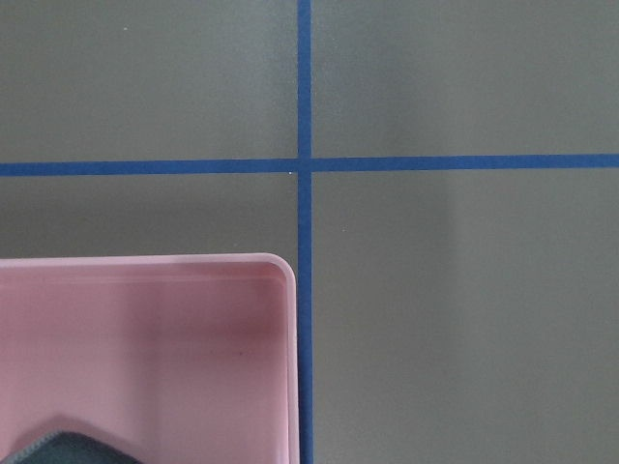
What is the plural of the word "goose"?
The plural of "goose" is "geese".
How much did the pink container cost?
I can't tell its price from a photo.
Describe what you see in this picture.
A pink container with a dark object partly visible inside it sits at the lower left of a grey surface, which is marked with two crossing blue lines.
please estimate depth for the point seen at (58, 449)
29.6 centimeters
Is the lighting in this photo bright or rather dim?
The lighting is rather dim.
